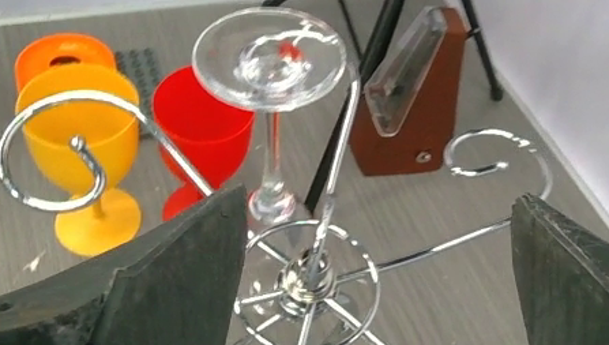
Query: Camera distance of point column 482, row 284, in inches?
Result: 24.2 inches
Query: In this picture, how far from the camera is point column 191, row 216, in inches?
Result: 4.9 inches
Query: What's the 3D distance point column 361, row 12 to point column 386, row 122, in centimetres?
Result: 28.8 centimetres
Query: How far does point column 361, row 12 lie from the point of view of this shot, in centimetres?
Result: 86.2 centimetres
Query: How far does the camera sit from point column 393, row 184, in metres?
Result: 0.676 metres
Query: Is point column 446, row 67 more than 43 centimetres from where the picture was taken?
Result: Yes
